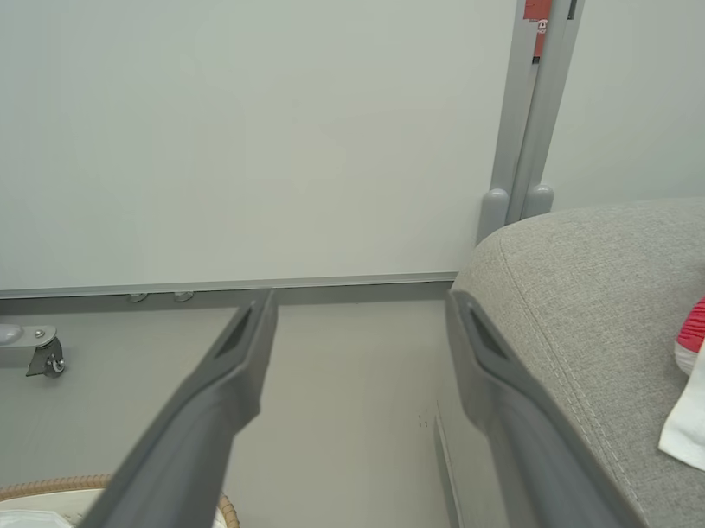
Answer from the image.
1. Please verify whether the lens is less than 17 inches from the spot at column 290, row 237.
no
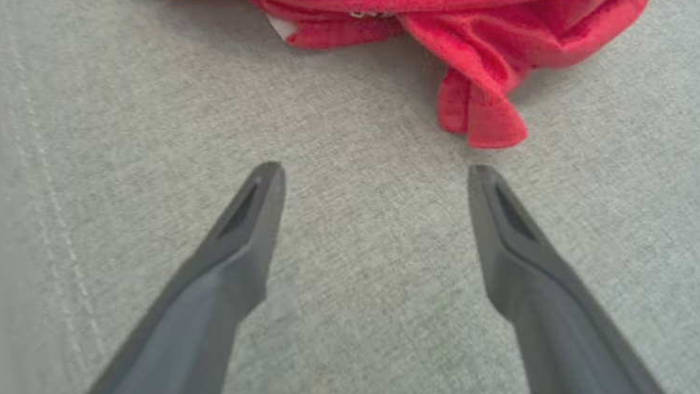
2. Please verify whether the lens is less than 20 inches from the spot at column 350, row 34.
yes
